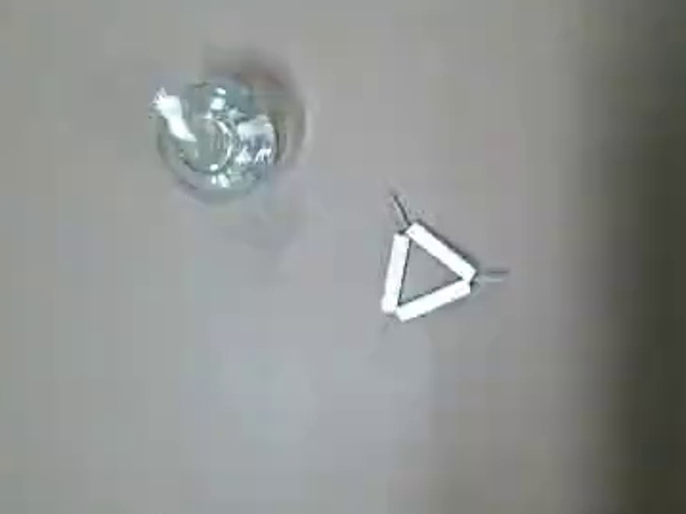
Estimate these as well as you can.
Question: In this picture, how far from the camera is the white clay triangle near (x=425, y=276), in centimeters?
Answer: The white clay triangle near (x=425, y=276) lies at roughly 52.9 centimeters from the camera.

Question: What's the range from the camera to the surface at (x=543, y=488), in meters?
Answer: The depth of the surface at (x=543, y=488) is 0.540 meters.

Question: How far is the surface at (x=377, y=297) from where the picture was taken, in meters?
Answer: The z-distance from the camera to the surface at (x=377, y=297) is 0.538 meters.

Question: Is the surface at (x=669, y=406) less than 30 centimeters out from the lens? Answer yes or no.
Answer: No.

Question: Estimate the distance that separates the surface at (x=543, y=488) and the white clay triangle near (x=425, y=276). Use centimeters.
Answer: A straight line from the surface at (x=543, y=488) to the white clay triangle near (x=425, y=276) would be 18.6 centimeters long.

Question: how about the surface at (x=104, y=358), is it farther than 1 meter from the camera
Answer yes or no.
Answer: No.

